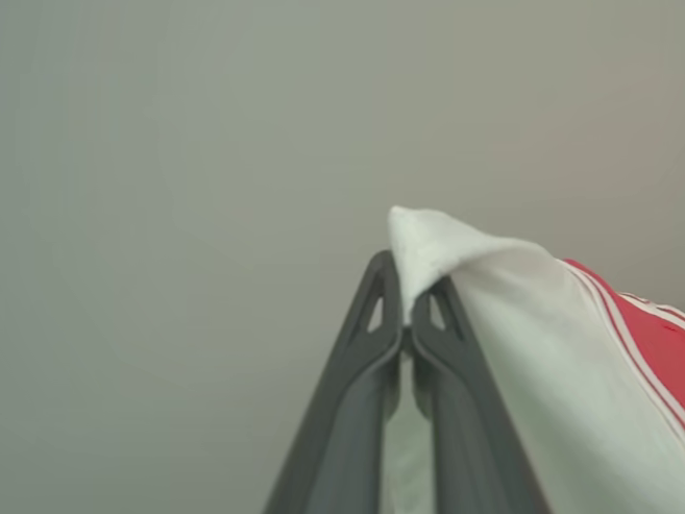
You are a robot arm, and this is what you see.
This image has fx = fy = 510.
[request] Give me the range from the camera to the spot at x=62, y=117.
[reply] Approx. 12.0 in
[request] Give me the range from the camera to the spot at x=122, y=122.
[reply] Approx. 12.2 in
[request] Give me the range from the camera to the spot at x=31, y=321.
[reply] Approx. 13.9 in
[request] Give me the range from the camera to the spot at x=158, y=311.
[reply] Approx. 14.2 in
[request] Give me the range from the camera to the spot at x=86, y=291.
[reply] Approx. 13.7 in
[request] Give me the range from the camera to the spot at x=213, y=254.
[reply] Approx. 13.9 in
